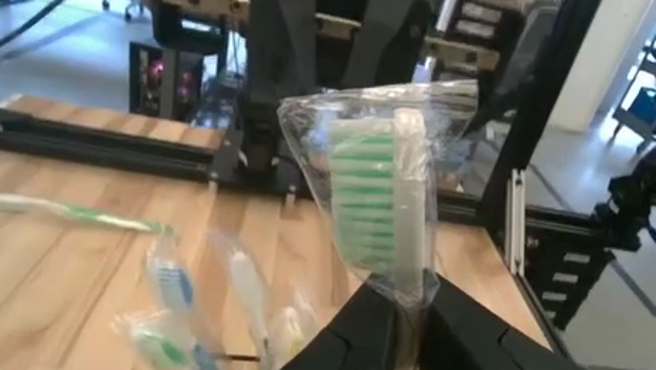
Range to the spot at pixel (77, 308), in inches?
Approximately 16.7 in.
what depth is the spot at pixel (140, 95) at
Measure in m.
Approximately 2.432 m.
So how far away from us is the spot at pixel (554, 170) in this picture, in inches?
Approximately 131.1 in.
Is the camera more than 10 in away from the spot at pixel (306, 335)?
No.
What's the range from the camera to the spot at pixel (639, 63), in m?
Approximately 3.971 m.
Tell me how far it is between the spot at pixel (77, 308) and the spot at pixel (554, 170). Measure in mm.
Approximately 3497 mm.
